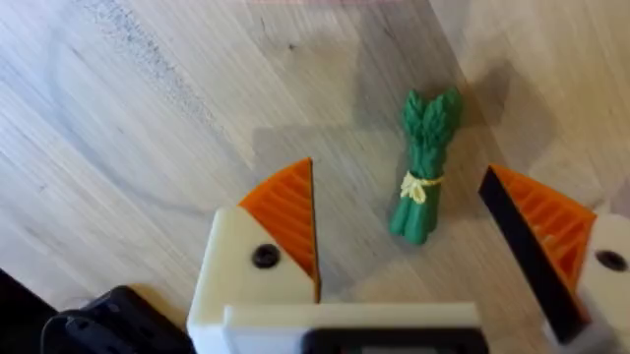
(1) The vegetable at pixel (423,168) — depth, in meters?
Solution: 0.214 m.
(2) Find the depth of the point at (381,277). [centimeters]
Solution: 27.0 cm.
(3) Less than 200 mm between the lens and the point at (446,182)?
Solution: No.
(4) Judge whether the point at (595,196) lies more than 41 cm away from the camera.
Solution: No.
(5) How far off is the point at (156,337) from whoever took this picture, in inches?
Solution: 11.4 in.
